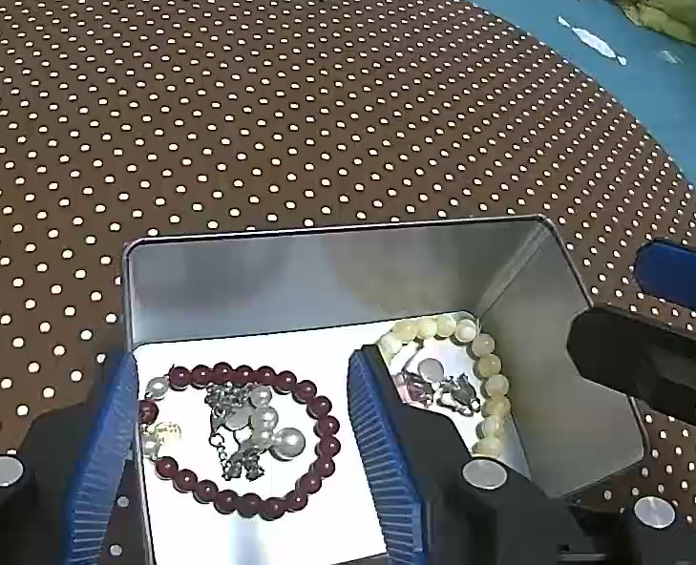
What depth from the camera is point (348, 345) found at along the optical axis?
0.768 feet

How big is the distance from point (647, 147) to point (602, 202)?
3.80 inches

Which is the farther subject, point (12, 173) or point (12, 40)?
point (12, 40)

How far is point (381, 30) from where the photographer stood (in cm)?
37.4

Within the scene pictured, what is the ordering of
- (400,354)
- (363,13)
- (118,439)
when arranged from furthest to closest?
(363,13) > (400,354) > (118,439)

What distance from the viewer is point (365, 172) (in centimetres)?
29.4

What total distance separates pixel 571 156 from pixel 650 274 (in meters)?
0.194

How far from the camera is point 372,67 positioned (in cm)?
34.6

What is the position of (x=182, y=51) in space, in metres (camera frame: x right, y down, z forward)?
(-0.093, -0.133, 0.313)

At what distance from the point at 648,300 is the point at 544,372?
129 millimetres

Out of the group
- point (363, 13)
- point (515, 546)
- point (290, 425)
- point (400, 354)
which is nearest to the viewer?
point (515, 546)

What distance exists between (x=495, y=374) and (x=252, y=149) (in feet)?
0.513

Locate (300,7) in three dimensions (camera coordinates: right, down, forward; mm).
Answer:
(-28, -184, 366)

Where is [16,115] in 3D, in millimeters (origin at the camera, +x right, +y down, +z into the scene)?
(-166, -83, 256)

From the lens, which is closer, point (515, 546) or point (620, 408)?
point (515, 546)

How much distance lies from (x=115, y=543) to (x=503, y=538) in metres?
0.148

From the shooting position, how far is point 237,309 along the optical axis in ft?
0.663

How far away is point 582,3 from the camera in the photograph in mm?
1220

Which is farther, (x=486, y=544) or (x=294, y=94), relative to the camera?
(x=294, y=94)

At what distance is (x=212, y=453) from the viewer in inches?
7.72

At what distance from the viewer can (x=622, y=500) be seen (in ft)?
0.750

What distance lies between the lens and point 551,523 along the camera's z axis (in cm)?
7.5

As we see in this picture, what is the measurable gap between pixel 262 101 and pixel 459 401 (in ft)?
0.607
